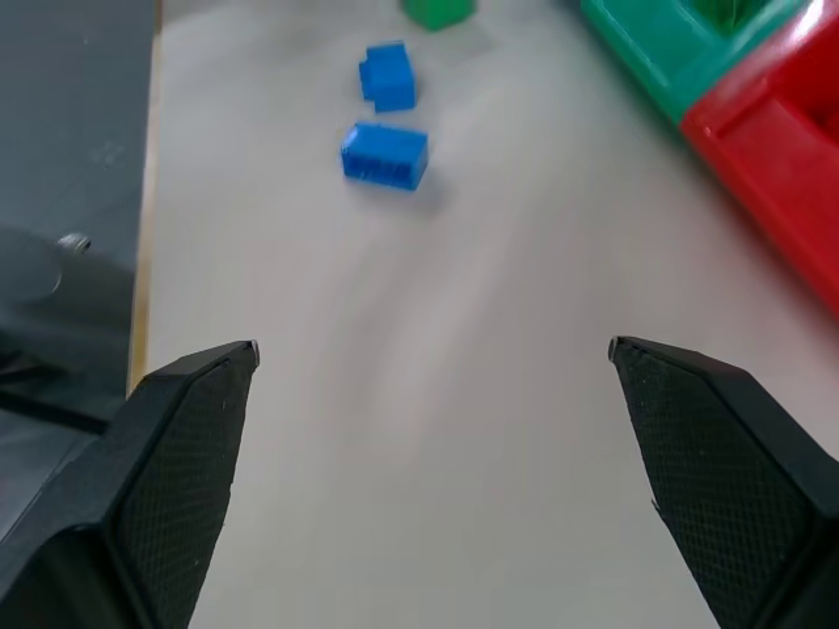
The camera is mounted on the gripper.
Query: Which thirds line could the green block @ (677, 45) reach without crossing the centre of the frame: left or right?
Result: Right.
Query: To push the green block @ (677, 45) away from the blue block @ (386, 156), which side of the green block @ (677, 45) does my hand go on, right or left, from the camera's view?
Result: Left.
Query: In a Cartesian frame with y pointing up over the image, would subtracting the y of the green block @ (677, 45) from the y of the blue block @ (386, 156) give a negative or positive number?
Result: Negative.
